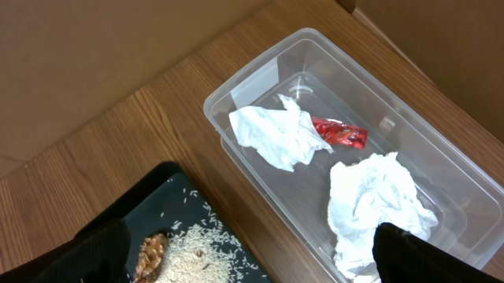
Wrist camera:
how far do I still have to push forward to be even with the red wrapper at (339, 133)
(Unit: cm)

Close to 26.4 cm.

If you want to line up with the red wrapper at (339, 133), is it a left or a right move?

Right, no doubt.

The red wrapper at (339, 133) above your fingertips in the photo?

Yes.

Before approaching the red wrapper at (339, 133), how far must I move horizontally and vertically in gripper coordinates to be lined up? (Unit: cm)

Go 12.4 cm right and 7.7 cm down.

